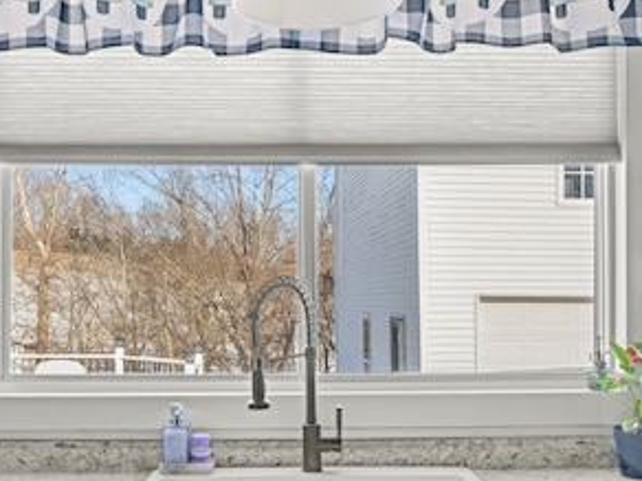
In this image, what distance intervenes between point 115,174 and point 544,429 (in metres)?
1.33

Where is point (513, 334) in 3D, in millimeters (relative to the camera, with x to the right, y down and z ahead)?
(529, 261, 2715)

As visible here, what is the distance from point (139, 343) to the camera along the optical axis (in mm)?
2674

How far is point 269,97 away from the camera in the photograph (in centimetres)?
263

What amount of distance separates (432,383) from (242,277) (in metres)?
0.59

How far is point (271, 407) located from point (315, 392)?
17 centimetres

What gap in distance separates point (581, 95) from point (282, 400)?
113 centimetres

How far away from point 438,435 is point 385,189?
2.24ft

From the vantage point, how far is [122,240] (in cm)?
269

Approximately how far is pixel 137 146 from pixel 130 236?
25 centimetres

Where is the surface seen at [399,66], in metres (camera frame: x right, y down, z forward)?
(0.21, -0.46, 2.64)

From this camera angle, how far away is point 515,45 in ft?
8.21

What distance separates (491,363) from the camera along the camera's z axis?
2.71 m

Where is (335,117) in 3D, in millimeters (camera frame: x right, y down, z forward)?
(37, -324, 2633)

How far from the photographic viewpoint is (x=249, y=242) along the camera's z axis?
2.70 metres

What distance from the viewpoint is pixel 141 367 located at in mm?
2670

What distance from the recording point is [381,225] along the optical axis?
2733 mm

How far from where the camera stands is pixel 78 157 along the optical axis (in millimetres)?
2598
